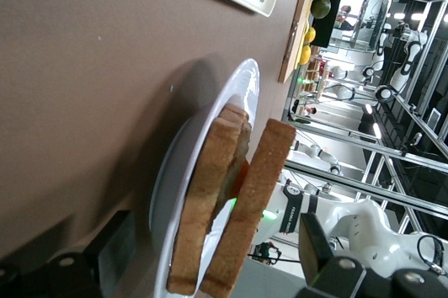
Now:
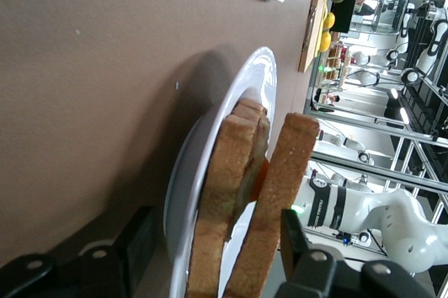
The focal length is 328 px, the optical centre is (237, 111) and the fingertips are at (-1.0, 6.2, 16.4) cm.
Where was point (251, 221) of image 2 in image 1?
[231, 213]
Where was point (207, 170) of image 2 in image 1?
[196, 165]
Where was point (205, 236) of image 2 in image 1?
[189, 225]
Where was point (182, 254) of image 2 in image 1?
[167, 243]
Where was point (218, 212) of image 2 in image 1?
[203, 203]
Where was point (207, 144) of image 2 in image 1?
[198, 141]
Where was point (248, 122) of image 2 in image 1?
[234, 124]
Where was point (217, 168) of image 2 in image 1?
[205, 164]
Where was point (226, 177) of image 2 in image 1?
[212, 171]
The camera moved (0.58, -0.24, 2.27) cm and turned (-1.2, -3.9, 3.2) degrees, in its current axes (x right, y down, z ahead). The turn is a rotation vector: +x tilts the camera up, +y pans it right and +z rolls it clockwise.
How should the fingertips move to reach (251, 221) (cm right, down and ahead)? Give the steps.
Match in image 1: (231, 213)
Lens distortion: small
Corrected for the turn = (231, 213) rotated by (1.2, 3.9, -3.2) degrees = (259, 205)
Disparity in y = 205 - 221 = -16 px
Pixels from centre = 205 - 111 = 94 px
Depth = (focal length * move down - pixels from centre * move ahead) / disparity = (328 * (-0.24) - 94 * 2.27) / (-16) = (-78.72 - 213.38) / (-16) = -292.1 / (-16) = 18.3 cm
Right of the camera = (x - centre x) * depth / focal length = (251 - 237) * 18.3 / 328 = 0.8 cm
Down from the camera = (y - centre y) * depth / focal length = (221 - 111) * 18.3 / 328 = 6.1 cm
Offset = (right, down, depth) - fingertips = (0.8, 6.1, 18.3) - (-1.0, 6.2, 16.4) = (1.8, -0.1, 1.9) cm
Would closing now pinch that exact spot? no
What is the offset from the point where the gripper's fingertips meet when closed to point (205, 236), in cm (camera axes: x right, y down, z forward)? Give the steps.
Match in image 1: (189, 225)
Lens distortion: small
Corrected for the turn = (189, 225) rotated by (1.2, 3.9, -3.2) degrees = (218, 218)
Disparity in y = 218 - 236 = -18 px
Pixels from centre = 218 - 111 = 107 px
Depth = (focal length * move down - pixels from centre * move ahead) / disparity = (328 * (-0.24) - 107 * 2.27) / (-18) = (-78.72 - 242.89) / (-18) = -321.61 / (-18) = 17.9 cm
Right of the camera = (x - centre x) * depth / focal length = (205 - 237) * 17.9 / 328 = -1.7 cm
Down from the camera = (y - centre y) * depth / focal length = (236 - 111) * 17.9 / 328 = 6.8 cm
Offset = (right, down, depth) - fingertips = (-1.7, 6.8, 17.9) - (-1.0, 6.2, 16.4) = (-0.7, 0.6, 1.5) cm
Would closing now pinch that exact spot? maybe
